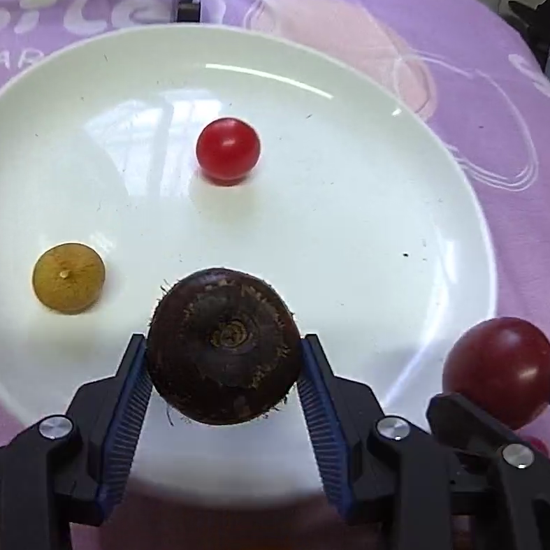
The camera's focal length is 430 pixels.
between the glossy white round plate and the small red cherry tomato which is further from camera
The glossy white round plate.
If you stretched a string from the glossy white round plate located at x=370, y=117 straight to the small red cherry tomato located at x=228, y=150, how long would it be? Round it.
4 inches.
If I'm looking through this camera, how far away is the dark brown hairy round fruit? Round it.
4 inches.
